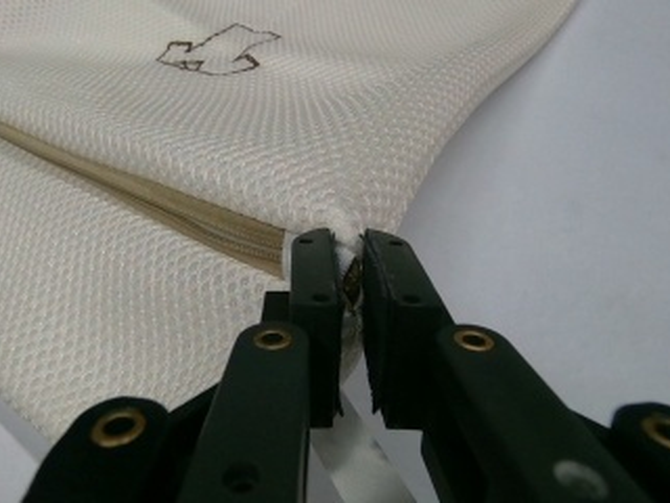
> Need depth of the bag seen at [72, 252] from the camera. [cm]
15.4 centimetres.
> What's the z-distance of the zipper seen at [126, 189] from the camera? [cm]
16.1 centimetres.
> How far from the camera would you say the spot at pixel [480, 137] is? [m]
0.209 metres.
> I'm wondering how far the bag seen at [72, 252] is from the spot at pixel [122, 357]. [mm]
57 millimetres.
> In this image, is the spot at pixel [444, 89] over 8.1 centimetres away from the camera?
Yes.
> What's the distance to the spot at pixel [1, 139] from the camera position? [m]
0.195 metres.
